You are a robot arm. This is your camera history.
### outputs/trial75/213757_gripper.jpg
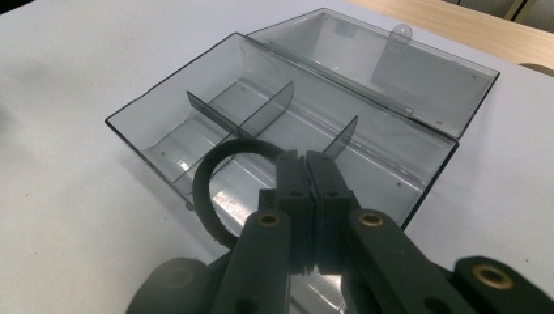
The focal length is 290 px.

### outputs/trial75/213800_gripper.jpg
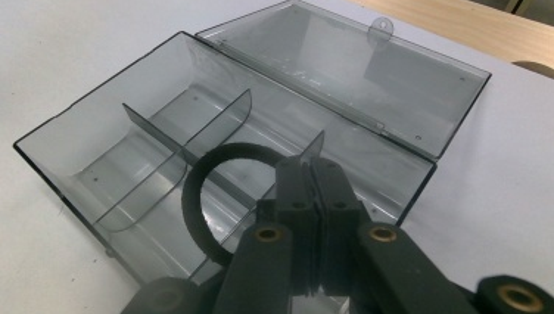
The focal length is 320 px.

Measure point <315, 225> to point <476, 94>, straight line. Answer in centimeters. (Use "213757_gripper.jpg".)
22.2 cm
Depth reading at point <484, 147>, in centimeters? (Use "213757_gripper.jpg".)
20.4 cm
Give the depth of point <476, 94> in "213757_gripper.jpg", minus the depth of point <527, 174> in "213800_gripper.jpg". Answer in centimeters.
3.6 cm
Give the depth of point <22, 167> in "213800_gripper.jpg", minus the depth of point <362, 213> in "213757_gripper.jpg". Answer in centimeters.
14.3 cm
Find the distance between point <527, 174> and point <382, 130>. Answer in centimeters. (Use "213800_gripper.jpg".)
10.6 cm
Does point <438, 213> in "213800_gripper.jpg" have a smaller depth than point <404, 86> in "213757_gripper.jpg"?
Yes
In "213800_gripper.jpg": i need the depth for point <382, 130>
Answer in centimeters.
16.1 cm
